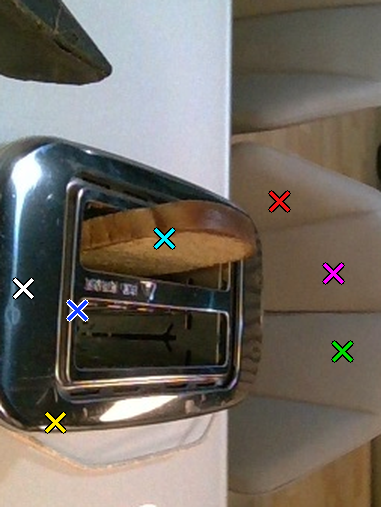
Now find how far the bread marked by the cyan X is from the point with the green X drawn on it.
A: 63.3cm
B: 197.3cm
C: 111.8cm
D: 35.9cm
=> A
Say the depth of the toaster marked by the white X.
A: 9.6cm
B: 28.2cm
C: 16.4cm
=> B
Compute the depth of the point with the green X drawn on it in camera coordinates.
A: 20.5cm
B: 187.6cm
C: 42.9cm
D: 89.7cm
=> D
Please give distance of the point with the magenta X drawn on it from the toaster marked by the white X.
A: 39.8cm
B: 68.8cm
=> B
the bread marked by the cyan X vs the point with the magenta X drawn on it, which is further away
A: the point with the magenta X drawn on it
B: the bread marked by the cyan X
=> A
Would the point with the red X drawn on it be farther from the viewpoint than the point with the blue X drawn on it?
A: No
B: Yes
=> B
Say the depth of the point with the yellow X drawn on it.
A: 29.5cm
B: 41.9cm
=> A
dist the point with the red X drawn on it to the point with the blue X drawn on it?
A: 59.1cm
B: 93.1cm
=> A
